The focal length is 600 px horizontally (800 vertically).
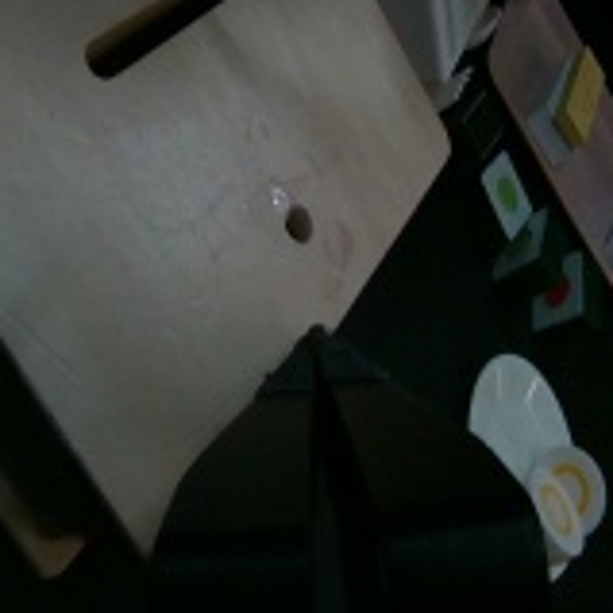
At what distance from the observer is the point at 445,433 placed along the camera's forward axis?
0.317 feet

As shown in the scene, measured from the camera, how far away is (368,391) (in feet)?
0.37

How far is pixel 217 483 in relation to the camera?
0.282 feet

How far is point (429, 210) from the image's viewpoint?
403mm

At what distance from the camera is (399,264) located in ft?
1.22

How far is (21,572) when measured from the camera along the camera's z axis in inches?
8.61

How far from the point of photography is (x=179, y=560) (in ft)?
0.24

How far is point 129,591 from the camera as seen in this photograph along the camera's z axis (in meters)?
0.24

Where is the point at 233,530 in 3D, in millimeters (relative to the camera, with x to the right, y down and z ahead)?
(-9, 21, 77)

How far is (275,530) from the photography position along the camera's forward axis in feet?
0.25
